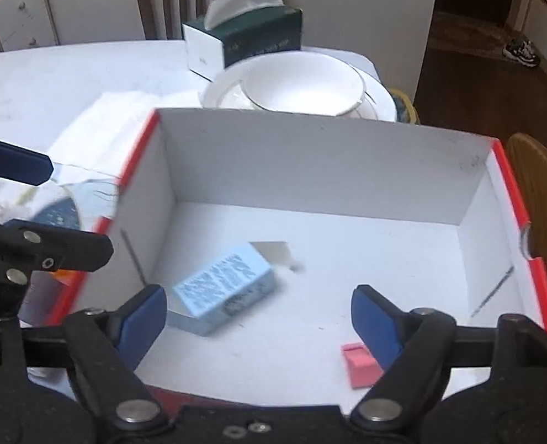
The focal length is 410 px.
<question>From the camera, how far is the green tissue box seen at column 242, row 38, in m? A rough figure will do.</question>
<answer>0.48 metres</answer>
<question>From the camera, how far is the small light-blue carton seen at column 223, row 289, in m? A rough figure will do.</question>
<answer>0.29 metres</answer>
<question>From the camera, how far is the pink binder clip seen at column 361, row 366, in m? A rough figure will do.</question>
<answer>0.26 metres</answer>
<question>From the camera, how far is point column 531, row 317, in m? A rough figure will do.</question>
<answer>0.21 metres</answer>
